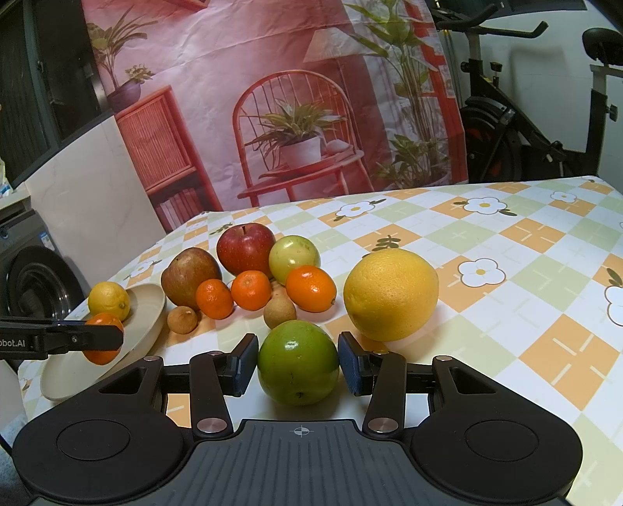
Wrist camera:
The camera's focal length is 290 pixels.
Query: Please identify which of the tabletop at pixel column 526, row 280 and the green fruit at pixel column 298, row 362 is nearest the camera.
Result: The green fruit is closer.
Query: Tell me how far it is between the tabletop at pixel column 526, row 280 and the green fruit at pixel column 298, row 362.
Result: Approximately 0.194 m.
Query: Is it more than 0.09 m from the camera to point column 506, row 367?
Result: Yes
